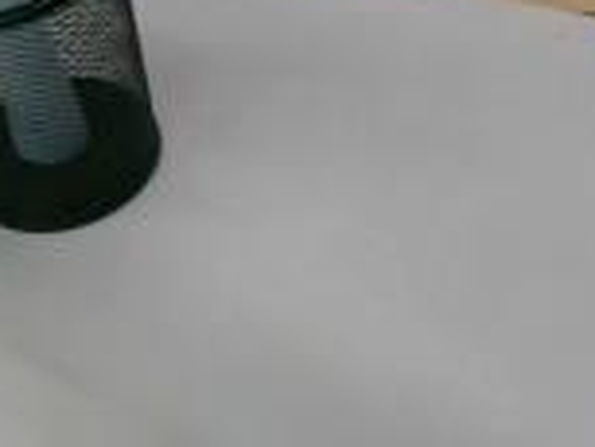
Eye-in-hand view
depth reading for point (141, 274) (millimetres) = 296
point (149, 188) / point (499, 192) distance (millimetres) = 128
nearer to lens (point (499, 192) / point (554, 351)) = point (554, 351)
